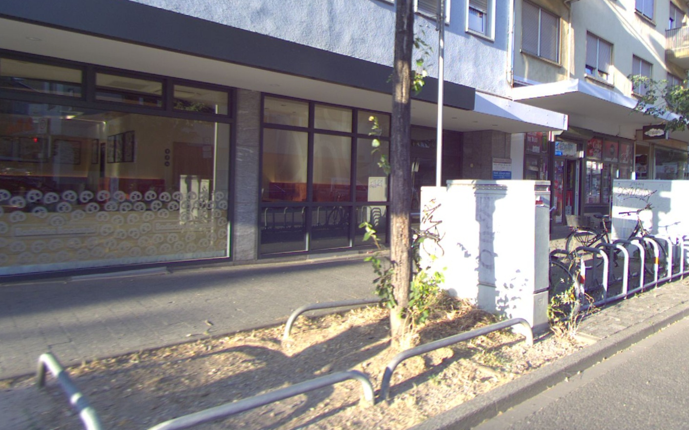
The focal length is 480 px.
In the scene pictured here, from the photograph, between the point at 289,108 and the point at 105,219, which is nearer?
the point at 105,219

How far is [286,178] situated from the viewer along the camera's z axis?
1332 cm

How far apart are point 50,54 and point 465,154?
965 cm

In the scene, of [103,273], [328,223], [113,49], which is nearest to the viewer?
[113,49]

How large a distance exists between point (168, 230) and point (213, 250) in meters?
0.74

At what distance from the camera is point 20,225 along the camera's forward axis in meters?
6.19

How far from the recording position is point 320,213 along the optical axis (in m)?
9.01

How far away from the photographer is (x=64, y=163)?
15587 mm

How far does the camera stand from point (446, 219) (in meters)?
5.67

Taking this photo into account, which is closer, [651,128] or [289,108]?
[289,108]

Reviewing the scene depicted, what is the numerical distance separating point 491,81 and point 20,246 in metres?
10.3

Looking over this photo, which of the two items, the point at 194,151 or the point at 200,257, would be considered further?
the point at 194,151

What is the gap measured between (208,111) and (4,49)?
8.47 feet

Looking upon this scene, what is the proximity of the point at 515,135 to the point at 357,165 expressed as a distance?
4.90m

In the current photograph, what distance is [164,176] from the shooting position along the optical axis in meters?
11.9

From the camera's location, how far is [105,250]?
681 centimetres

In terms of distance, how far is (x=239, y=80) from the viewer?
24.1ft

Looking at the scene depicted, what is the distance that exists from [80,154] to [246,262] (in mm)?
10757

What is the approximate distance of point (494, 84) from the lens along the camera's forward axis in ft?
39.3

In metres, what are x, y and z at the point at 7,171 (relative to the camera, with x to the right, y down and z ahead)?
(-9.93, -1.26, 14.73)

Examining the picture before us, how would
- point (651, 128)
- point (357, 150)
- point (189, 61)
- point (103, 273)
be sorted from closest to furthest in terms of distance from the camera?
1. point (189, 61)
2. point (103, 273)
3. point (357, 150)
4. point (651, 128)

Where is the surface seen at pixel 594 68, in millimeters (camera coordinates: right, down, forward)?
(8697, -4912, 16138)

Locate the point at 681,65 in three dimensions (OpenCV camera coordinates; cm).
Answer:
(1524, -647, 2079)
